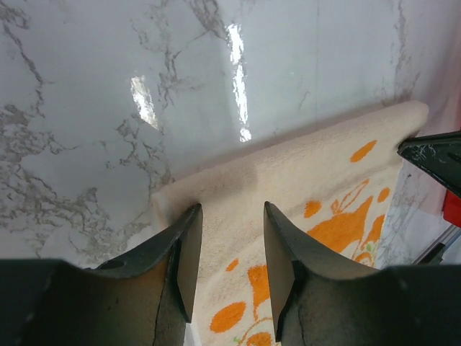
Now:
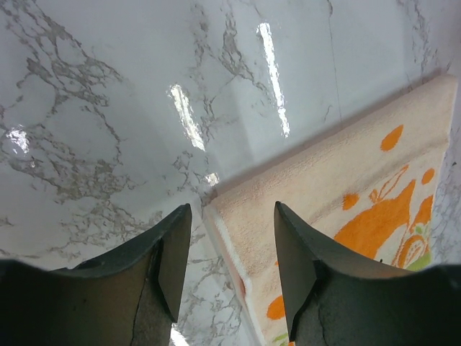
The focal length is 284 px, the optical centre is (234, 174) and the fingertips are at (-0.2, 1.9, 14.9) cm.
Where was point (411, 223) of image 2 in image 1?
[363, 241]
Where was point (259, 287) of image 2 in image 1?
[205, 295]
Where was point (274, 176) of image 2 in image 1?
[239, 169]
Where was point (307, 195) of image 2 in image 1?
[270, 196]
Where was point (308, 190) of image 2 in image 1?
[273, 190]
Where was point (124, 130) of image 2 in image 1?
[50, 69]
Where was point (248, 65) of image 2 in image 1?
[224, 22]
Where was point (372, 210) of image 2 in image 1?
[331, 221]
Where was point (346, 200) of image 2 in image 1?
[308, 207]
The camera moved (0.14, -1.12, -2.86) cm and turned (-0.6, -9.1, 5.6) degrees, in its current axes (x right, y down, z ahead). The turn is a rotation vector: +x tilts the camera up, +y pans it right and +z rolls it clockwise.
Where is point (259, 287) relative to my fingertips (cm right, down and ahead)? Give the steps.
In image 1: (205, 295)
Lens distortion: small
Without the rotation = (205, 295) rotated by (0.6, 9.1, -5.6) degrees = (262, 292)
Disparity in y = 292 - 287 = 5 px, too small to triangulate
Depth ~ 21.0 cm
Right of the camera = (x - centre x) * depth / focal length = (259 - 234) * 21.0 / 284 = 1.8 cm
Down from the camera = (y - centre y) * depth / focal length = (287 - 174) * 21.0 / 284 = 8.4 cm
From the fingertips = (right, down, depth) - fingertips = (1.8, 8.4, 21.0) - (-0.2, 1.9, 14.9) = (2.0, 6.5, 6.1) cm
Would the fingertips close on that exact spot? no
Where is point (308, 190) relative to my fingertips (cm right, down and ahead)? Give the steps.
In image 1: (273, 190)
Lens distortion: small
Without the rotation = (273, 190) rotated by (0.6, 9.1, -5.6) degrees = (322, 181)
Disparity in x = 322 - 308 = 14 px
Pixels from centre = 322 - 234 = 88 px
Depth = (focal length * move right - pixels from centre * move ahead) / disparity = (284 * 0.14 - 88 * (-2.86)) / 14 = (39.76 - (-251.68)) / 14 = 291.44 / 14 = 20.8 cm
Right of the camera = (x - centre x) * depth / focal length = (308 - 234) * 20.8 / 284 = 5.4 cm
Down from the camera = (y - centre y) * depth / focal length = (190 - 174) * 20.8 / 284 = 1.2 cm
From the fingertips = (right, down, depth) - fingertips = (5.4, 1.2, 20.8) - (-0.2, 1.9, 14.9) = (5.6, -0.7, 5.9) cm
Would the fingertips close on that exact spot? no
